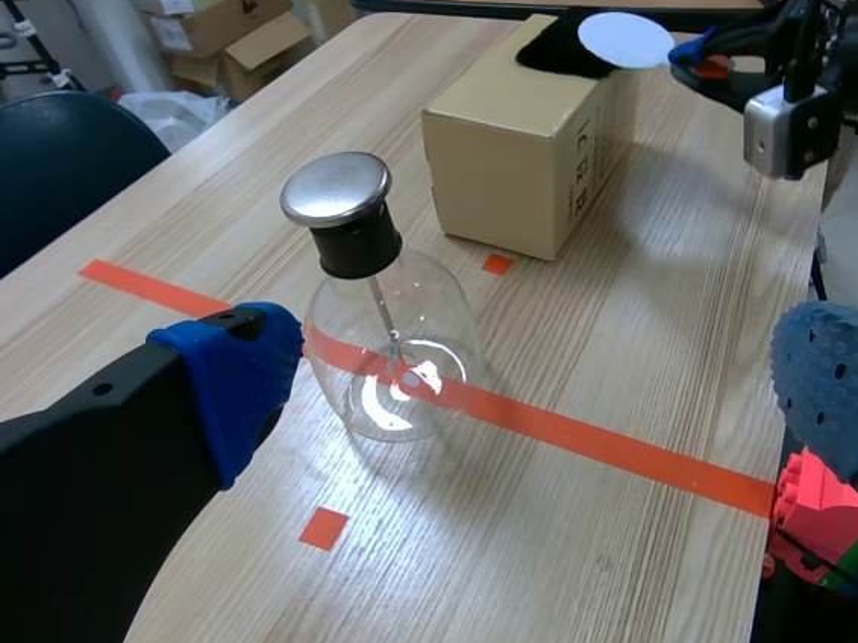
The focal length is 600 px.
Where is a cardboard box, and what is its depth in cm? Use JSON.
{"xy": [523, 144], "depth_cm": 37.2}
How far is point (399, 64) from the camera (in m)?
0.674
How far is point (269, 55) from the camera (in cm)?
207.6
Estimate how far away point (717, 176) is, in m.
0.480
